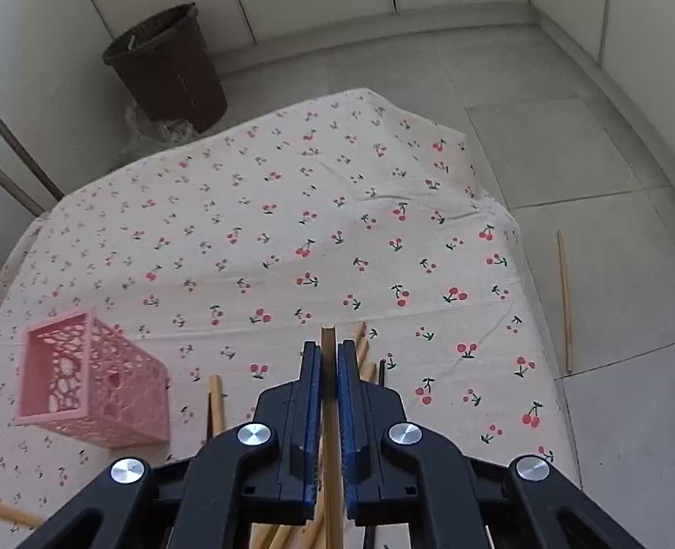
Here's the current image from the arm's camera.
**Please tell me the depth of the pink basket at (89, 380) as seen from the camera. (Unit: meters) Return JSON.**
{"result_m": 0.207}

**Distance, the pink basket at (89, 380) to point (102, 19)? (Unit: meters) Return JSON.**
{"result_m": 1.150}

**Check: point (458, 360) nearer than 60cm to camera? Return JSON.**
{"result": true}

